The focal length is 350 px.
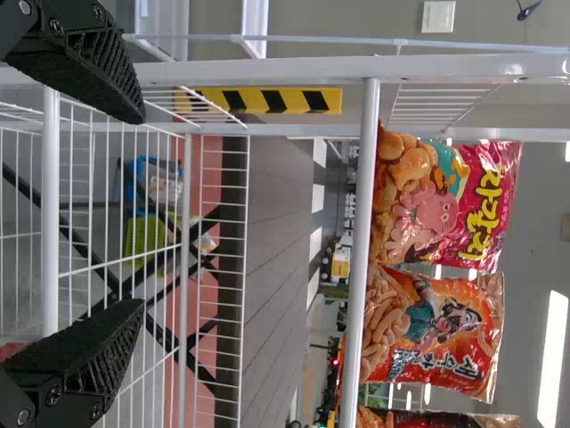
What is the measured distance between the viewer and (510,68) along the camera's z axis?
21.5cm

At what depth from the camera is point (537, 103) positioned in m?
1.330

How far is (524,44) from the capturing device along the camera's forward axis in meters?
1.326

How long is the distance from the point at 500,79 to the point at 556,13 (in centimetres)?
154.3

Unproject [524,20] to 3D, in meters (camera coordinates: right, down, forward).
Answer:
(0.917, -0.729, 1.325)

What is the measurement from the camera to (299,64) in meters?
0.247

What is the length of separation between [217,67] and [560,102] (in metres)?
1.553

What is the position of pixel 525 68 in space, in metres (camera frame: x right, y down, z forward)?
(0.149, -0.088, 0.214)

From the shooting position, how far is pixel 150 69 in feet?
0.888

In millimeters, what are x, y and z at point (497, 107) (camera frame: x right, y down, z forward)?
(837, -405, 1361)

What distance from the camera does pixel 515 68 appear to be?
215 mm

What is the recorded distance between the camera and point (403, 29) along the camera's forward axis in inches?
55.77

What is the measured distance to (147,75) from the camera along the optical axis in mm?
271

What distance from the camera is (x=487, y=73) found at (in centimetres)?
21.9
